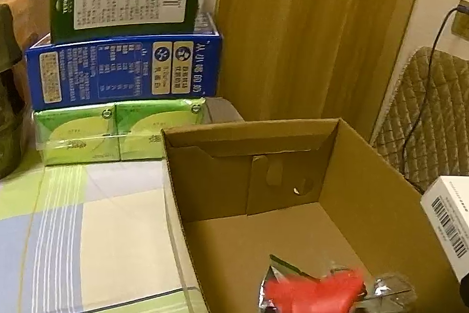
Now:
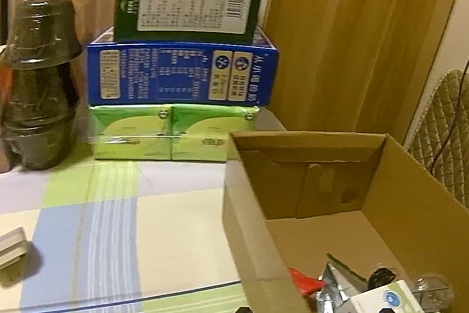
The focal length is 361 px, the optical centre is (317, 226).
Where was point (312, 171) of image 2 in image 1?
[257, 164]
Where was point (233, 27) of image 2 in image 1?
[171, 16]
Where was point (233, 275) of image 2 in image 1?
[175, 283]
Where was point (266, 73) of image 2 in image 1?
[209, 62]
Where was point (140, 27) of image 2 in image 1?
[76, 26]
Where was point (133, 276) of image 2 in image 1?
[75, 289]
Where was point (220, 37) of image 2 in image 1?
[159, 28]
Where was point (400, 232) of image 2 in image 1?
[358, 225]
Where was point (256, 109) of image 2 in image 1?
[202, 100]
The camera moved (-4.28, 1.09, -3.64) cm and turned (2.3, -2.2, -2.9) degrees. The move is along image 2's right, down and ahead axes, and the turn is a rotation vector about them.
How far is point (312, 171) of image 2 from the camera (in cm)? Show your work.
Same point in image 1: (257, 164)
Lens distortion: small
Without the rotation = (257, 164) rotated by (-2.3, 2.2, 2.9) degrees = (274, 177)
Parallax in x = 274 - 312 = -38 px
Pixels from centre = 274 - 317 = -43 px
Depth = (focal length · move right - pixels from centre · move ahead) / parallax = (361 · (-4.28) - (-43) · (-3.64)) / (-38) = (-1545.08 - 156.52) / (-38) = -1701.6 / (-38) = 44.8 cm
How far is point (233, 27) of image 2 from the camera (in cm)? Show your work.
Same point in image 1: (171, 16)
Lens distortion: too large to triangulate
Depth ≈ 43.3 cm
